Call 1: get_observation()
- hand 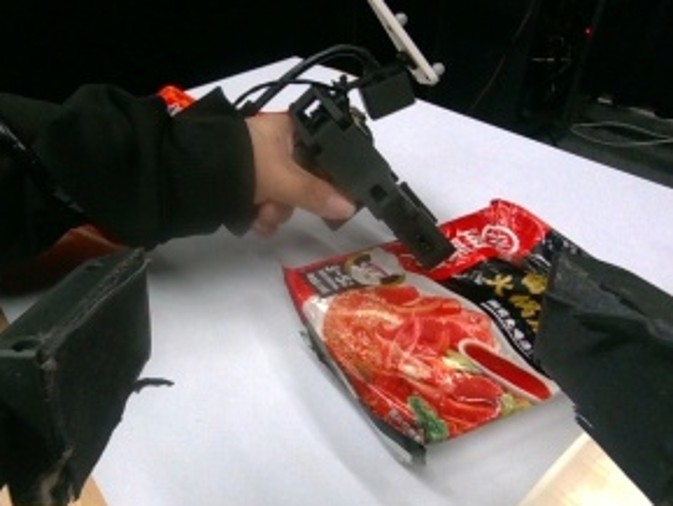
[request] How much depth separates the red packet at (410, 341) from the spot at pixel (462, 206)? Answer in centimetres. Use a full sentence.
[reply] The spot at pixel (462, 206) is more remote from the camera than the red packet at (410, 341) by 16.1cm.
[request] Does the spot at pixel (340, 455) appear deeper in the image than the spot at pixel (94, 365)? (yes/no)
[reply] Yes.
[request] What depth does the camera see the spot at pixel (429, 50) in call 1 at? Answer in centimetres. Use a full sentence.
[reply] The spot at pixel (429, 50) in call 1 lies at roughly 157.6cm from the camera.
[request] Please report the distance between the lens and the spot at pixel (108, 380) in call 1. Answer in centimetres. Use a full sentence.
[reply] The estimated depth of the spot at pixel (108, 380) in call 1 from the camera is 7.6cm.
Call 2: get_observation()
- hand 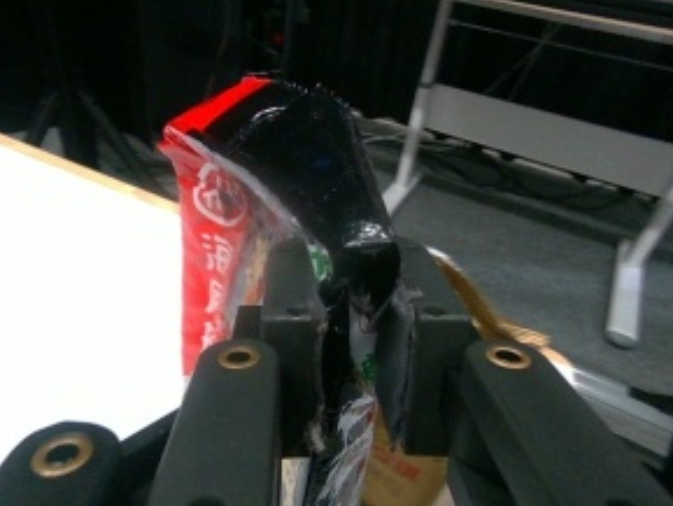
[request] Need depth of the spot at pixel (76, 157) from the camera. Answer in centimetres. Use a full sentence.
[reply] Seen from the camera, the spot at pixel (76, 157) lies at a depth of 160.1cm.
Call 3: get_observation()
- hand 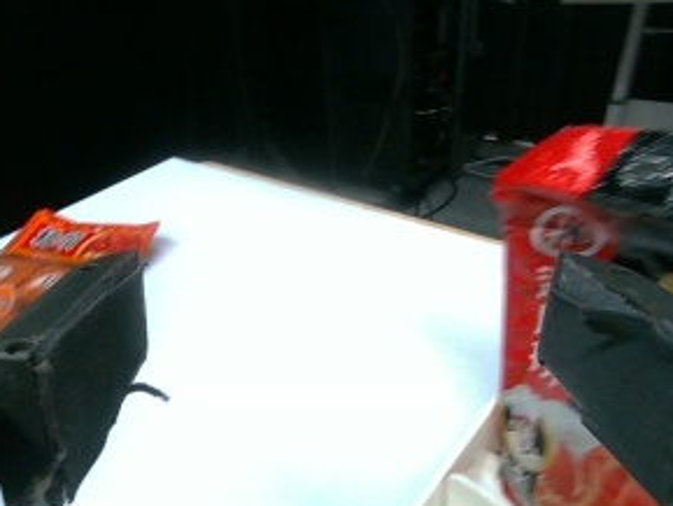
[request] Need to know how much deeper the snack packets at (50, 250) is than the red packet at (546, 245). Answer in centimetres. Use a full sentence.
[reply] The depth of the snack packets at (50, 250) exceeds that of the red packet at (546, 245) by 32.2cm.
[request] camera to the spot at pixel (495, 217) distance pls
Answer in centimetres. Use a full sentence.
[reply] From the lens, the spot at pixel (495, 217) is about 179.3cm away.
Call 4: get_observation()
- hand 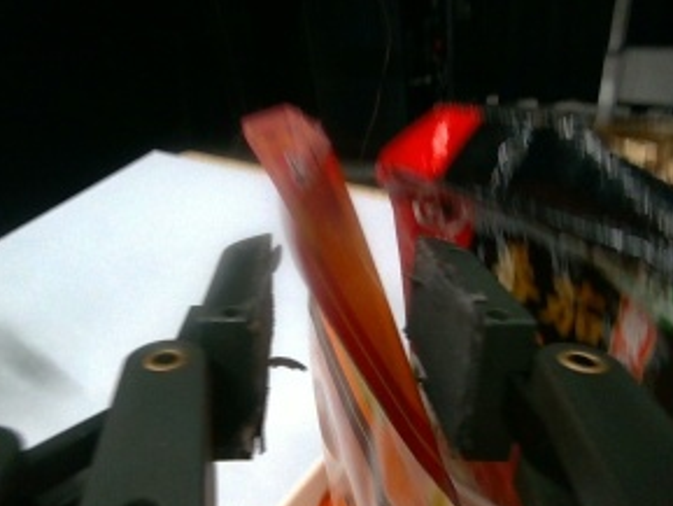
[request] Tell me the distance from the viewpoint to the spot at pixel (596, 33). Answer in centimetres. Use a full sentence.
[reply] The spot at pixel (596, 33) lies at roughly 192.7cm from the camera.
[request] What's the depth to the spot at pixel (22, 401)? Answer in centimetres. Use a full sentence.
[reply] In camera coordinates, the spot at pixel (22, 401) has a depth of 39.3cm.
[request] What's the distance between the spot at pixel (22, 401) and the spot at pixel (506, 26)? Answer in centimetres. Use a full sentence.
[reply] The segment joining the spot at pixel (22, 401) and the spot at pixel (506, 26) has a length of 218.9cm.
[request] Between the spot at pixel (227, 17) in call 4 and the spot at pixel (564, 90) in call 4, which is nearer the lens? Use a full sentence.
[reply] In the depth comparison of the spot at pixel (564, 90) in call 4 and the spot at pixel (227, 17) in call 4, the closer one is the spot at pixel (227, 17) in call 4.
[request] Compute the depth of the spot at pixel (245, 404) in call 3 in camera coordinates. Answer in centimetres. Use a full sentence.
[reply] The spot at pixel (245, 404) in call 3 has a depth from the camera of 35.9cm.
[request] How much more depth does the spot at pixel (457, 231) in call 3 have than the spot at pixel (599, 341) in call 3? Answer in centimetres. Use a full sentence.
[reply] Along the optical axis, the spot at pixel (457, 231) in call 3 lies beyond the spot at pixel (599, 341) in call 3 by 45.6cm.
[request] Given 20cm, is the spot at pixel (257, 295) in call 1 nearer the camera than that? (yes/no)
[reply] No.
